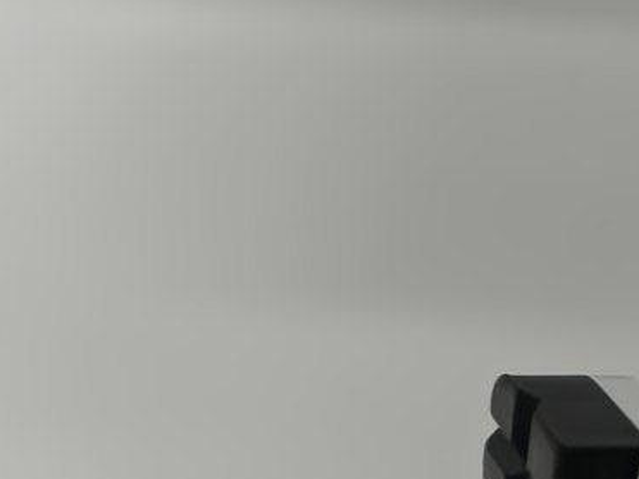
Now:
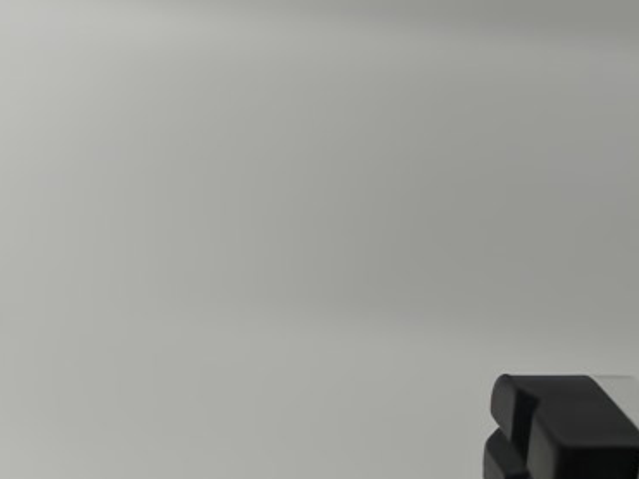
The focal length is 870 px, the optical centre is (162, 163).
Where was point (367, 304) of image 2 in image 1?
[359, 307]
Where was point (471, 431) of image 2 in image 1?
[471, 428]
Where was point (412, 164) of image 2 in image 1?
[398, 168]
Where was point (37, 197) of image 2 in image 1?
[28, 212]
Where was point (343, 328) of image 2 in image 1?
[336, 332]
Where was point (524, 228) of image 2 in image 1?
[511, 227]
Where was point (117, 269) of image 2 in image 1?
[111, 280]
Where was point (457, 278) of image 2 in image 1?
[446, 279]
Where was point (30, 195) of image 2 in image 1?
[21, 210]
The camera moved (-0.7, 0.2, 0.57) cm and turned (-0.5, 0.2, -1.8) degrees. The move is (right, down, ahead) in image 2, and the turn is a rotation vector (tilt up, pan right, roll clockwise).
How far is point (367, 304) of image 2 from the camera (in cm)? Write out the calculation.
In image 1: (359, 307)
Lens distortion: small
With the camera's turn undone = (359, 307) rotated by (0.5, -0.2, 1.8) degrees = (351, 305)
Disparity in x = 351 - 367 = -16 px
Pixels from centre = 351 - 162 = 189 px
Depth = (focal length · move right - pixels from centre · move ahead) / disparity = (870 · (-0.7) - 189 · 0.57) / (-16) = (-609 - 107.73) / (-16) = -716.73 / (-16) = 44.8 cm
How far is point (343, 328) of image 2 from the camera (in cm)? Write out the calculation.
In image 1: (336, 332)
Lens distortion: small
With the camera's turn undone = (336, 332) rotated by (0.5, -0.2, 1.8) degrees = (327, 329)
Disparity in x = 327 - 343 = -16 px
Pixels from centre = 327 - 162 = 165 px
Depth = (focal length · move right - pixels from centre · move ahead) / disparity = (870 · (-0.7) - 165 · 0.57) / (-16) = (-609 - 94.05) / (-16) = -703.05 / (-16) = 43.9 cm
